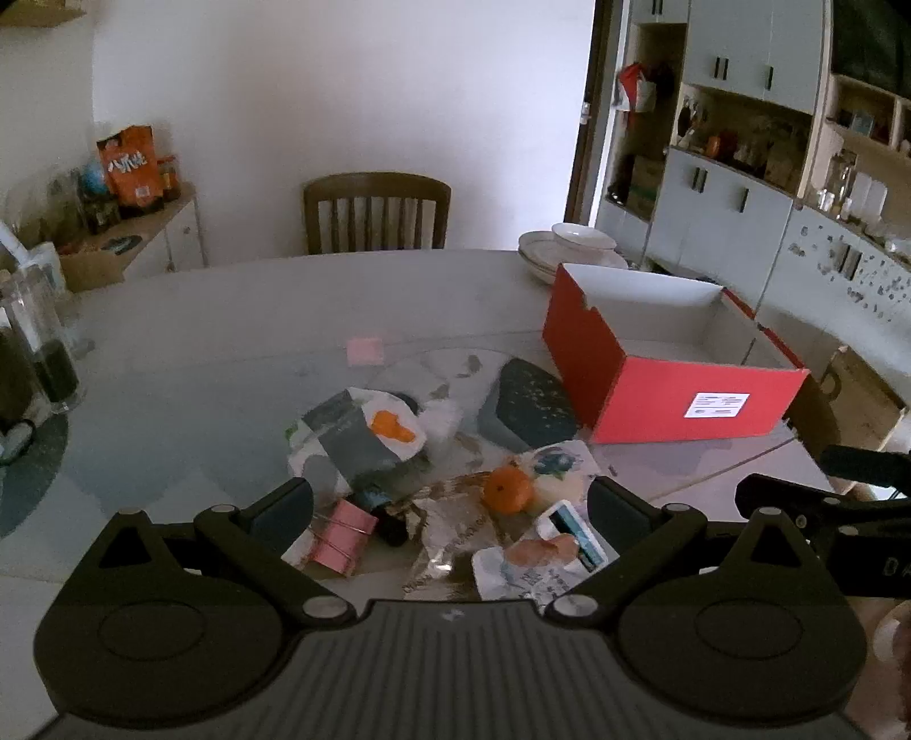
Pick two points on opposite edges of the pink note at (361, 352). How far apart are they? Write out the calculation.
Actual size ~ 4.9 cm
Edge pixels: (346, 352), (384, 352)
Size in the image = 384 - 346 = 38 px
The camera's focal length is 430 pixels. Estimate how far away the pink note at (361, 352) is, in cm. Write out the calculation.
Distance from the camera = focal length * actual size / size in the image = 430 * 4.9 / 38 = 55.4 cm
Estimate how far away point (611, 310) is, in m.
0.549
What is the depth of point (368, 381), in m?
0.491
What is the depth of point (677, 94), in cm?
164.3
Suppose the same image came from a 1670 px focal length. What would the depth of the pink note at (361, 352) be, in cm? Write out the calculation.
Distance from the camera = focal length * actual size / size in the image = 1670 * 4.9 / 38 = 215.3 cm
